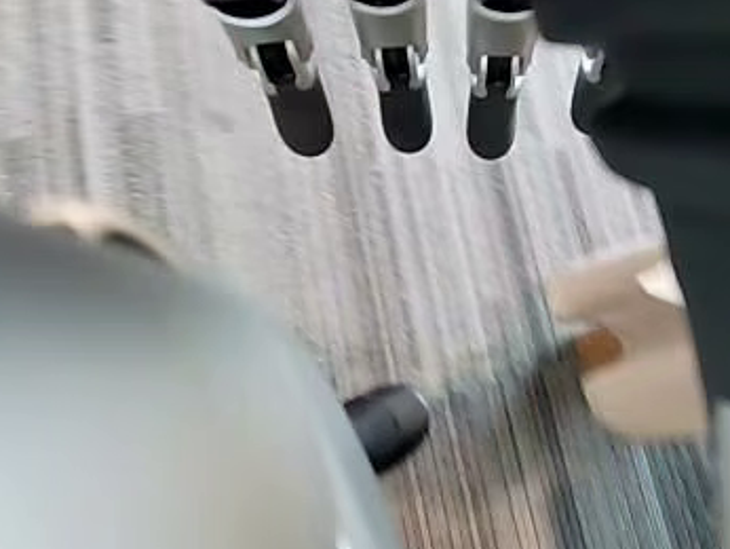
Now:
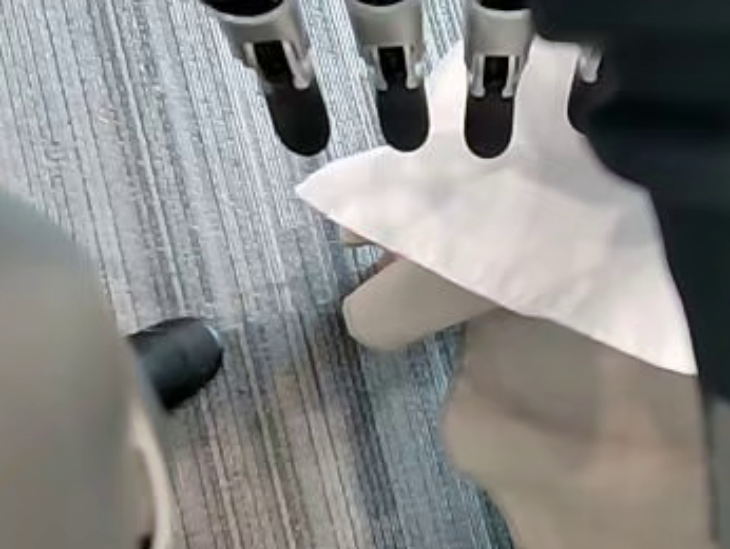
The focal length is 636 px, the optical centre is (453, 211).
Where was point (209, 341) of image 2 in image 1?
[419, 408]
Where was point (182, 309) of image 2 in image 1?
[393, 376]
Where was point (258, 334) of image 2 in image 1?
[461, 404]
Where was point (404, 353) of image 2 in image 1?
[602, 431]
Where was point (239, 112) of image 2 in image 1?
[445, 188]
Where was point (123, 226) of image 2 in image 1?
[342, 295]
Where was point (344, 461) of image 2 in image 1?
[545, 538]
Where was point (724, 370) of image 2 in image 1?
on the gripper
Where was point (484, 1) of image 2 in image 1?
on the gripper
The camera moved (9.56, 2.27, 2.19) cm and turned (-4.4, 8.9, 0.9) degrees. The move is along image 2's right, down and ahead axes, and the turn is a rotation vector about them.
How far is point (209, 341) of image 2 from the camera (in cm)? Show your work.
Same point in image 1: (419, 408)
Lens distortion: small
With the camera's turn undone = (419, 408) rotated by (4.4, -8.9, -0.9) degrees = (323, 360)
Parallax in x = 323 − 209 = 114 px
Pixels from centre = 323 − 453 = -130 px
Depth = (focal length × move right − pixels from centre × move ahead) / parallax = (636 × 9.56 − (-130) × 2.19) / 114 = (6080.16 − (-284.7)) / 114 = 6364.86 / 114 = 55.8 cm
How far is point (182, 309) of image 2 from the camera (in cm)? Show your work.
Same point in image 1: (393, 376)
Lens distortion: small
With the camera's turn undone = (393, 376) rotated by (4.4, -8.9, -0.9) degrees = (295, 330)
Parallax in x = 295 − 182 = 113 px
Pixels from centre = 295 − 453 = -158 px
Depth = (focal length × move right − pixels from centre × move ahead) / parallax = (636 × 9.56 − (-158) × 2.19) / 113 = (6080.16 − (-346.02)) / 113 = 6426.18 / 113 = 56.9 cm
